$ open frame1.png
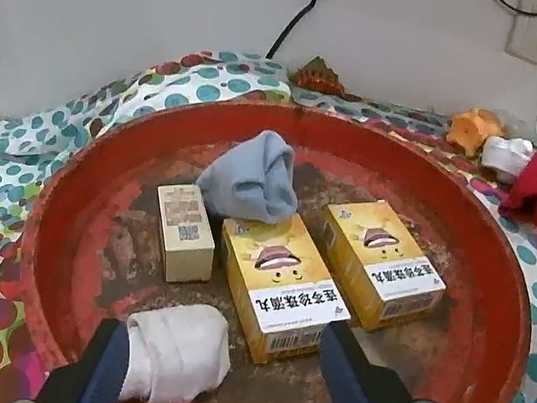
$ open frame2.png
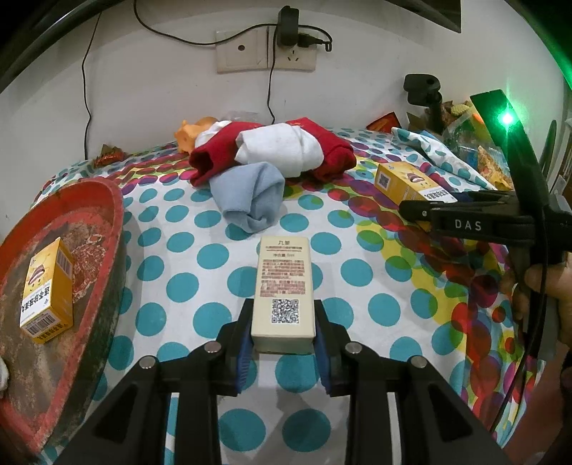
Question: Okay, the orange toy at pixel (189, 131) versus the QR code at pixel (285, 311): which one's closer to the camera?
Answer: The QR code

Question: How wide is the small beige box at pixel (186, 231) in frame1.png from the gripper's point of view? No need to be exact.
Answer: 30 mm

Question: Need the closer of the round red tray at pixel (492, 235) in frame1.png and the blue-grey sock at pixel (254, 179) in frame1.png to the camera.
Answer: The blue-grey sock

